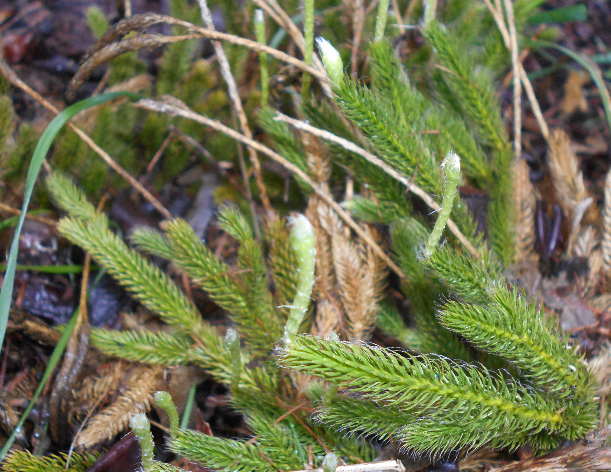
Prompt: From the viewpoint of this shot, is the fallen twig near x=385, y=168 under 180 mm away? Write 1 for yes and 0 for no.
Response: 1

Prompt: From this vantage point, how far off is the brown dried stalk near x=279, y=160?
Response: Roughly 11.6 cm

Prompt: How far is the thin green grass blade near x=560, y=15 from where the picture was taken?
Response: Roughly 15.1 cm

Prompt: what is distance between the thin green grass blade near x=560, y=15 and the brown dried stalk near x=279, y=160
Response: Roughly 9.9 cm

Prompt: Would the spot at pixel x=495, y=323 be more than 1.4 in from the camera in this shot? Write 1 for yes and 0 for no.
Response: 1

